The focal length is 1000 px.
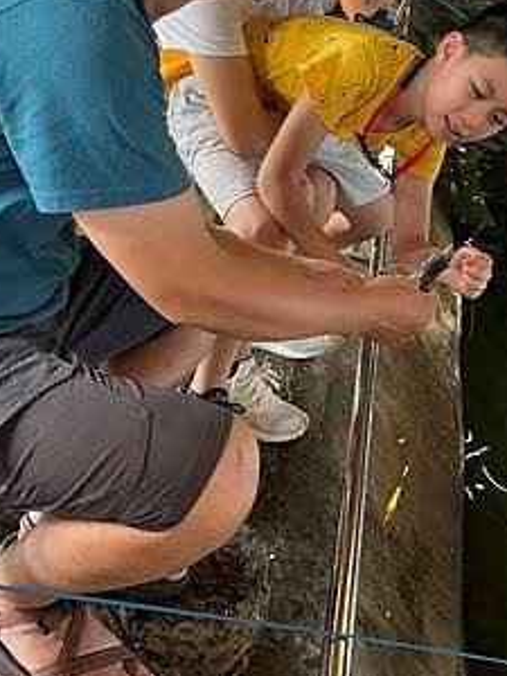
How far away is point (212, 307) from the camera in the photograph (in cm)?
183

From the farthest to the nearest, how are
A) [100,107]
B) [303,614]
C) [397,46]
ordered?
[397,46] > [303,614] > [100,107]

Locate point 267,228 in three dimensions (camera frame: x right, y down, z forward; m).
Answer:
(0.04, -0.33, 2.98)

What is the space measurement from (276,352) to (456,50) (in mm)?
1275

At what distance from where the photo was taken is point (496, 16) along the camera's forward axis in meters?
2.84

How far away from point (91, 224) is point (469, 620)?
108 inches

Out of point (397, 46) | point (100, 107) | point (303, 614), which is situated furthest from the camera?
point (397, 46)

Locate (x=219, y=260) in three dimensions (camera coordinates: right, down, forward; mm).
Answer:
(-60, -141, 1793)

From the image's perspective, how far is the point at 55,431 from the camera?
1.71 meters

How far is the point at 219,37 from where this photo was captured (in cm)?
294

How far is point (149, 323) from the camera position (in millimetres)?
2293

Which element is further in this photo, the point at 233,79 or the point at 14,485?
the point at 233,79

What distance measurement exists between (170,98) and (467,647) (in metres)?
2.20

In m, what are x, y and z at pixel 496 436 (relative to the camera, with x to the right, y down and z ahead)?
(1.25, 0.50, 5.08)

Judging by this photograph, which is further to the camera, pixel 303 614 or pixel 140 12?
pixel 303 614

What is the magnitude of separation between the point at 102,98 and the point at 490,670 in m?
2.88

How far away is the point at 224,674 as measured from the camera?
7.49 feet

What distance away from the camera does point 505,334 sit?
6.17m

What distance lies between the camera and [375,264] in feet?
9.84

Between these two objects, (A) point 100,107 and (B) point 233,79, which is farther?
(B) point 233,79

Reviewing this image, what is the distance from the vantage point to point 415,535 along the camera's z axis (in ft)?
11.7

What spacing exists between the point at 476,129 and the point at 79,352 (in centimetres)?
143

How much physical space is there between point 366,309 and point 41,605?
869 millimetres
